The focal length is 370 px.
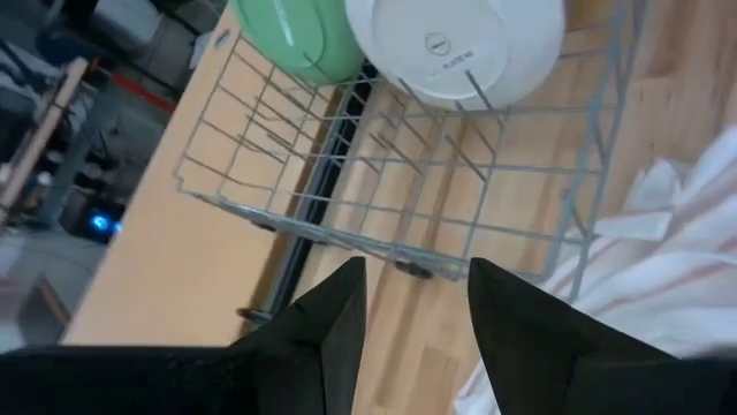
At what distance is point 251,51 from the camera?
0.963 m

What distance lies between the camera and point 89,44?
2.780 m

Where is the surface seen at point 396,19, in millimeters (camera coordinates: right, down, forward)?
(24, -180, 348)

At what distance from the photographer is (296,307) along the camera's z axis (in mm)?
74

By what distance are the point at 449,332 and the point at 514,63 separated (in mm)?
271

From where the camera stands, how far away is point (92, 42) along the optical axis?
289.5 cm

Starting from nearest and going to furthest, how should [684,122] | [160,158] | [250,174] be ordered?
[684,122], [250,174], [160,158]

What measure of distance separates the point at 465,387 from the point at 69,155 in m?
3.515

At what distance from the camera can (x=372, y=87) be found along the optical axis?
24.14 inches

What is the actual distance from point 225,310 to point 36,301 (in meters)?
3.947

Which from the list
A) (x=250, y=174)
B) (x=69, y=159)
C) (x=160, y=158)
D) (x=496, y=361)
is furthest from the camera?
(x=69, y=159)

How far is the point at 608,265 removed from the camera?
0.998 ft

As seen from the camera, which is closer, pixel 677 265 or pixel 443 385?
pixel 677 265

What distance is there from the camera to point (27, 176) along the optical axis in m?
2.378

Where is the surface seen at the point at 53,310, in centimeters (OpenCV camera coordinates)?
(-294.2, 91.7, 340.9)

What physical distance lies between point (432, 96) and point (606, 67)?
18.7cm

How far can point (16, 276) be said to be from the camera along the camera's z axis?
3.263m

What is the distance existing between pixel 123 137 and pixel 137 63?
71.5cm

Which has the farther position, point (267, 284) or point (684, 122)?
point (267, 284)

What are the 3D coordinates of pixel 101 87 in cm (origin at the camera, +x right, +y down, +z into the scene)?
(-217.0, -100.0, 296.6)

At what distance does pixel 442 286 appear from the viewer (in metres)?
0.419

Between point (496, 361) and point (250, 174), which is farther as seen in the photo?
point (250, 174)

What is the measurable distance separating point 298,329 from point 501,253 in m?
0.361
